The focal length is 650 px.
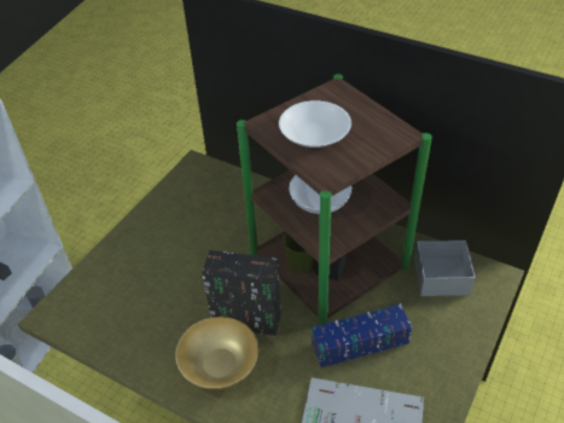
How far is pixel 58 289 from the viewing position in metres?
1.64

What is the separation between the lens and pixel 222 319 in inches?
59.05

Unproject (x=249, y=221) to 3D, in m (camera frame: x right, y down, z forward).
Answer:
(-0.080, 0.026, 1.606)

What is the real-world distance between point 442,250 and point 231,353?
59.5 centimetres

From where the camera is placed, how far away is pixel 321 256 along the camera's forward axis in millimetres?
1357

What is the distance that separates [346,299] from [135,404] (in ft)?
3.17

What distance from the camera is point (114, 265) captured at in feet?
5.55

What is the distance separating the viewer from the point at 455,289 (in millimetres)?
1569

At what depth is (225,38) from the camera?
175.0 cm

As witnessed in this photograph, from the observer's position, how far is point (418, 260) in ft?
5.29

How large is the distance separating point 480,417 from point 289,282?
36.15 inches

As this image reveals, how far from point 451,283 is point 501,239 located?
261mm

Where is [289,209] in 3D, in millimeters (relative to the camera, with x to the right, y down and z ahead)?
(17, -4, 1501)

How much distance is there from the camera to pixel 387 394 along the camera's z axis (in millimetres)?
1393

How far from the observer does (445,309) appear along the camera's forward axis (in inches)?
61.30

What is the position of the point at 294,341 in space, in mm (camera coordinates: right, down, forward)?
(29, 305, 1509)
